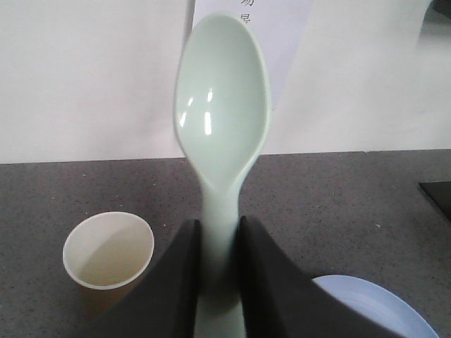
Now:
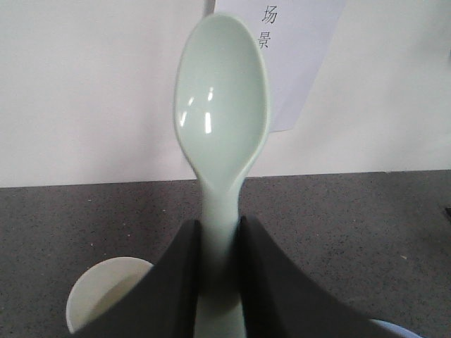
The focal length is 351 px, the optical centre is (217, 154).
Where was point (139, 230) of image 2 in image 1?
[130, 201]
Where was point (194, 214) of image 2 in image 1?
[183, 188]
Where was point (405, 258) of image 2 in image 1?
[379, 226]
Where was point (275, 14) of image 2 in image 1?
out of view
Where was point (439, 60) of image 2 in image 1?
[408, 41]
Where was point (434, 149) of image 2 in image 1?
[409, 129]
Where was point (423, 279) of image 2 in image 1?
[395, 244]
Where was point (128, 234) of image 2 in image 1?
[120, 205]
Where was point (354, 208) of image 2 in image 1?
[333, 182]
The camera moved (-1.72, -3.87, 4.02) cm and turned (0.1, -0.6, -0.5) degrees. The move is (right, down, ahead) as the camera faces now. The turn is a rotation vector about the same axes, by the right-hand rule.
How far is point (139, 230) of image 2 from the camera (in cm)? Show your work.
Same point in image 1: (130, 201)
Lens distortion: small
Without the rotation = (130, 201) rotated by (-0.1, 0.6, 0.5) degrees = (133, 201)
Shift in y = 201 - 230 = -29 px
Pixels from centre = 201 - 154 = 47 px
Depth = (focal length × move down - pixels from centre × move ahead) / shift = (351 × (-3.87) - 47 × 4.02) / (-29) = (-1358.37 - 188.94) / (-29) = -1547.31 / (-29) = 53.4 cm
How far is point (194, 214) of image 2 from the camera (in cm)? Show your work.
Same point in image 1: (183, 188)
Lens distortion: small
Without the rotation = (183, 188) rotated by (-0.1, 0.6, 0.5) degrees = (186, 188)
Shift in y = 188 - 214 = -26 px
Pixels from centre = 188 - 154 = 34 px
Depth = (focal length × move down - pixels from centre × move ahead) / shift = (351 × (-3.87) - 34 × 4.02) / (-26) = (-1358.37 - 136.68) / (-26) = -1495.05 / (-26) = 57.5 cm
